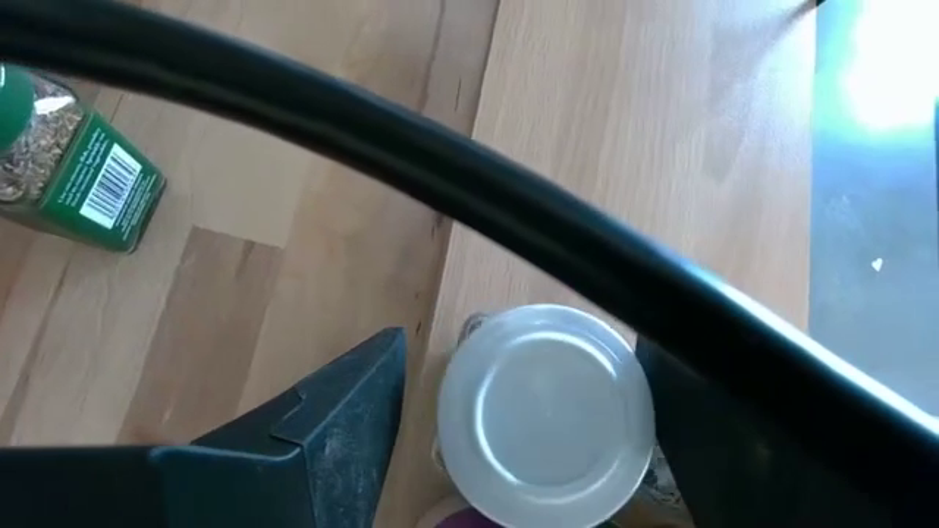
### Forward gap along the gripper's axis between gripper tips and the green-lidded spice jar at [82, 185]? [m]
Approx. 0.069 metres.

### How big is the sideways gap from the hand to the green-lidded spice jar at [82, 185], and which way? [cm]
Left by 15.0 centimetres.

